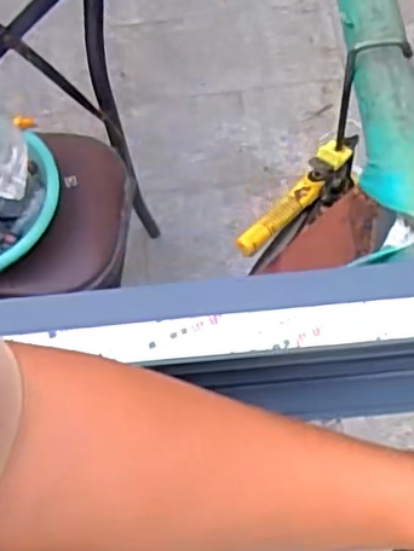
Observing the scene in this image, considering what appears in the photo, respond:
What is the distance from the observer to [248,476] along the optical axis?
1.110 ft

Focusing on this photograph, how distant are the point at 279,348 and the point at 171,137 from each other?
1499mm

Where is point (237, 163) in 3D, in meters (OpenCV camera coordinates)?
(0.080, -0.293, 1.831)

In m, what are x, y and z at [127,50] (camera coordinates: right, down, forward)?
(-0.216, -0.615, 1.909)

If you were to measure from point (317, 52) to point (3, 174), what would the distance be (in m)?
1.103

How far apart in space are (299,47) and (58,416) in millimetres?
1770

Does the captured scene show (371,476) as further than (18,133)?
No

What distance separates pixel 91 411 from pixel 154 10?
1.832 m

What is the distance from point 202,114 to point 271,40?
0.298 metres

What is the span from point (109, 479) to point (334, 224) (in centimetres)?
36.1

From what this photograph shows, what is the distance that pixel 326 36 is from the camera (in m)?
1.920

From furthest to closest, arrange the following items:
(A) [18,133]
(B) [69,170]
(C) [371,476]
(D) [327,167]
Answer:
(B) [69,170]
(A) [18,133]
(D) [327,167]
(C) [371,476]

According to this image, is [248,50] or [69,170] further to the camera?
[248,50]

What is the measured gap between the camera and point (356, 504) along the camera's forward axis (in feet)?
1.165

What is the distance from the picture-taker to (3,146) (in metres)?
1.127

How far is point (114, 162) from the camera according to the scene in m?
1.330

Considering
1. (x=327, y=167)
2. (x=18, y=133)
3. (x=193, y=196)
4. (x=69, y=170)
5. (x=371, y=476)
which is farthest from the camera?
(x=193, y=196)

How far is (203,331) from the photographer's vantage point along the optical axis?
1.344 ft

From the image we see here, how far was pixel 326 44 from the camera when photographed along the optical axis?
1908 millimetres

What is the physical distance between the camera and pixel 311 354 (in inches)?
16.11

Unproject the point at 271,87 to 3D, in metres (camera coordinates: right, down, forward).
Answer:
(0.172, -0.501, 1.870)

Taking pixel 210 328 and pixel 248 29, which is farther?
pixel 248 29

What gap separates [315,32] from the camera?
1.918m
